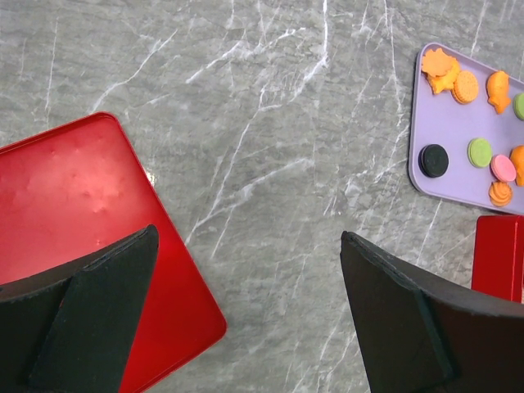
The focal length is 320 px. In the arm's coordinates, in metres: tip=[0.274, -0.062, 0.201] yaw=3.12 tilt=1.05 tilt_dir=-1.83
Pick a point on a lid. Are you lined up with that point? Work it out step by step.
Lid: at (74, 188)
Spot straight below the gripper: (185, 236)
Offset right in the image: about -0.103 m
Offset up in the image: about 0.042 m
Image right, in the arm's axes = (cos(yaw), sin(yaw)) = (cos(3.12), sin(3.12)) = (-1.000, 0.022)
Image up, in the arm's axes = (-sin(yaw), cos(yaw)) = (-0.022, -1.000)
Move = offset right * image right + offset up * image up = -0.103 * (-1.000, 0.022) + 0.042 * (-0.022, -1.000) = (0.102, -0.044) m
Goal = tip + move = (0.274, -0.062) + (0.102, -0.044) = (0.376, -0.106) m
Distance to move = sqrt(0.102^2 + (-0.044)^2) = 0.111 m
Lined up (within 0.02 m)? 0.111 >= 0.02, so no
